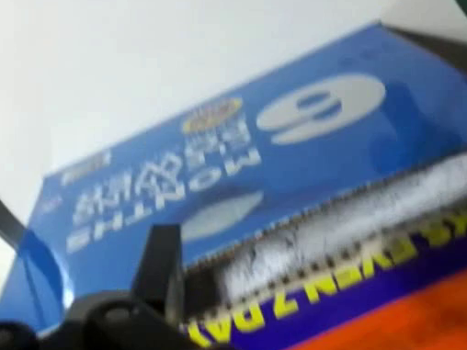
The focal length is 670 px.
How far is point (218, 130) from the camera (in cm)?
43.6
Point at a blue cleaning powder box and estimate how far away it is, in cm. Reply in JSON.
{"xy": [367, 109], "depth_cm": 36.9}
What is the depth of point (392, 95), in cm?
37.4
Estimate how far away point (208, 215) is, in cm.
33.2
